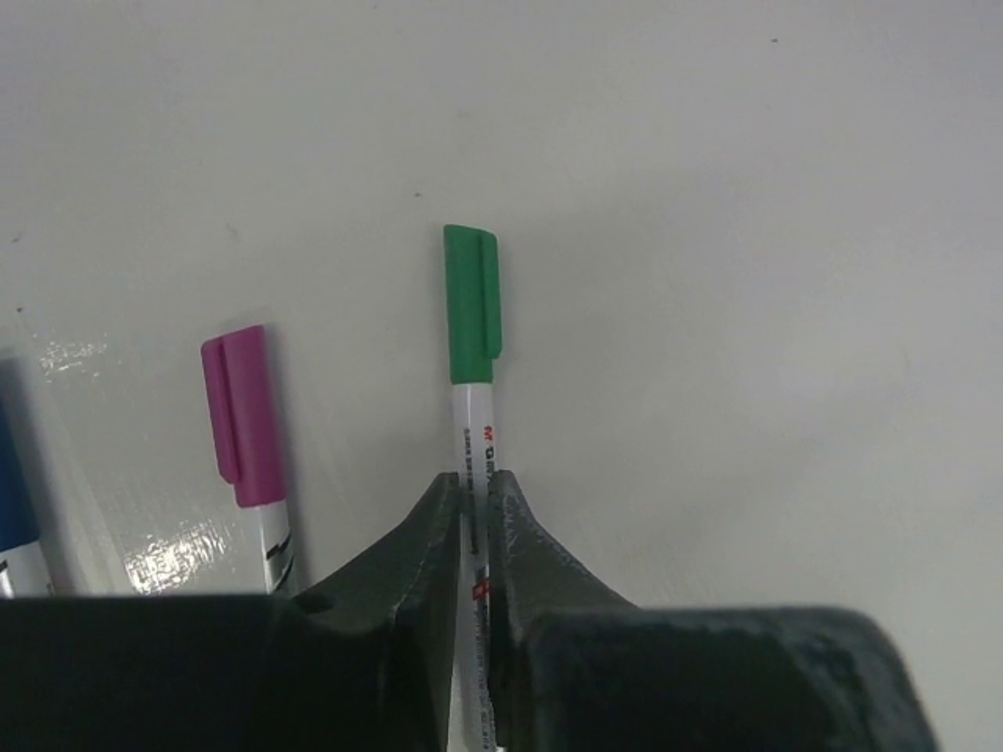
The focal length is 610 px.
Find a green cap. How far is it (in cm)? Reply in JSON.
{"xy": [472, 306], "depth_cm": 15.2}
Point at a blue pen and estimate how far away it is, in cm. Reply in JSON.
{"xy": [14, 502], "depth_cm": 12.6}
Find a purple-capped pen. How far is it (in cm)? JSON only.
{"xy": [246, 430], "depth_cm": 13.5}
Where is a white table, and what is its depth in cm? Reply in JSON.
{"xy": [753, 237], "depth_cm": 18.7}
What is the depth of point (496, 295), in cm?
15.5
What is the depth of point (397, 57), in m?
0.163
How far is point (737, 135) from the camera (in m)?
0.189
